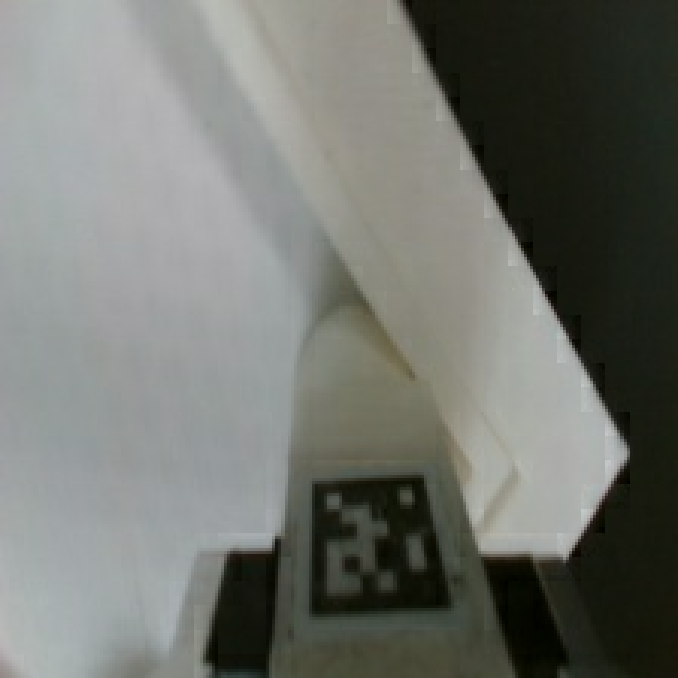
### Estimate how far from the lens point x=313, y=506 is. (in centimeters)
7.2 centimeters.

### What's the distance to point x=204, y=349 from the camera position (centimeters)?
12.8 centimeters.

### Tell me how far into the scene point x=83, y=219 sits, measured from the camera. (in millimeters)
119 millimeters.

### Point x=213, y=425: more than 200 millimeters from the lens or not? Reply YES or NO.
NO.

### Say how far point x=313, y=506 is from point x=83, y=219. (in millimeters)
82 millimeters.

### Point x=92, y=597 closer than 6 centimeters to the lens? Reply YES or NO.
NO.

